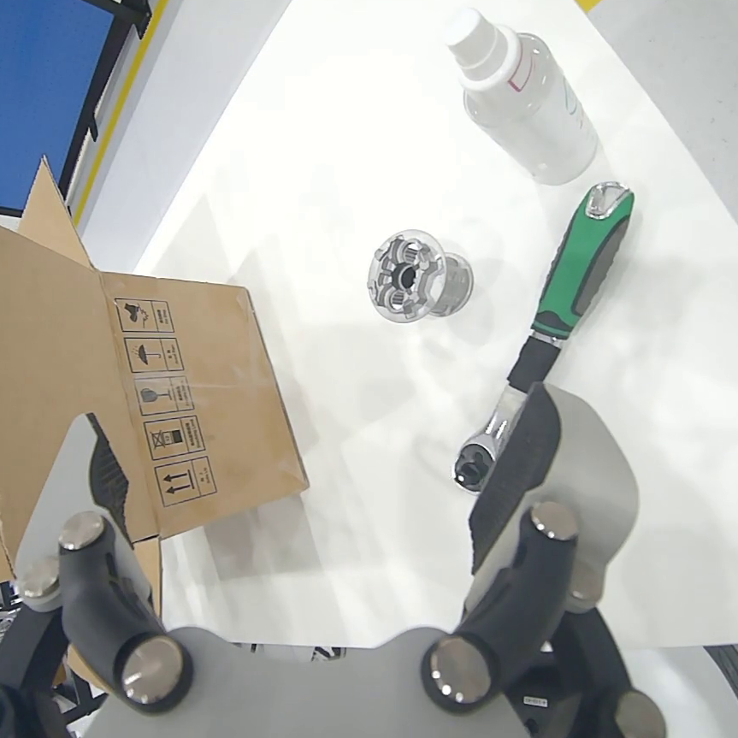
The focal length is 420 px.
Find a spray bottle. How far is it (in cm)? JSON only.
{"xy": [529, 106], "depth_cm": 17.1}
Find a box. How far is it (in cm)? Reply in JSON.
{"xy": [170, 364], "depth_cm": 36.9}
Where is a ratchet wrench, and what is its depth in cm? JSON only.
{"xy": [577, 261], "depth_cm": 21.7}
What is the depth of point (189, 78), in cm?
168.8
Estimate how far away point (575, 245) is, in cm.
21.6
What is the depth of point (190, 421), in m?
0.363
